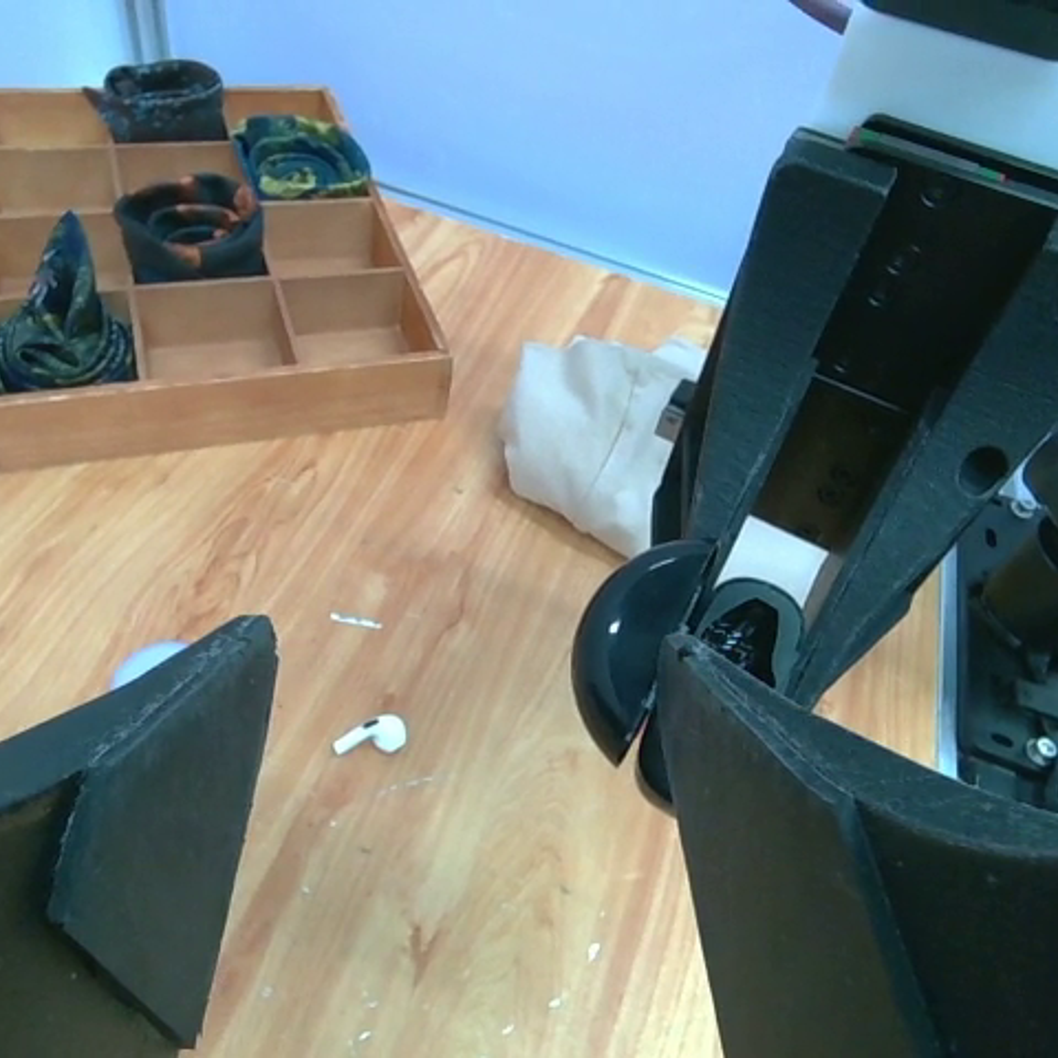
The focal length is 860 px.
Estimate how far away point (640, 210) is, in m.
0.715
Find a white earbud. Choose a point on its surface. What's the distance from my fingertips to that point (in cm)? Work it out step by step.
Where the fingertips would meet: pixel (458, 644), depth ≈ 14.9 cm
White earbud: pixel (369, 735), depth ≈ 38.9 cm
Forward = object depth - fingertip depth = 38.9 - 14.9 = 24.0 cm
Right of the fingertips ≈ -4.2 cm
Down from the fingertips ≈ 7.1 cm
Total distance = √(forward² + right² + down²) = √(24.0² + (-4.2)² + 7.1²) = 25.4 cm
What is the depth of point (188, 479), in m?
0.481
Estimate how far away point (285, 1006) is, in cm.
32.3
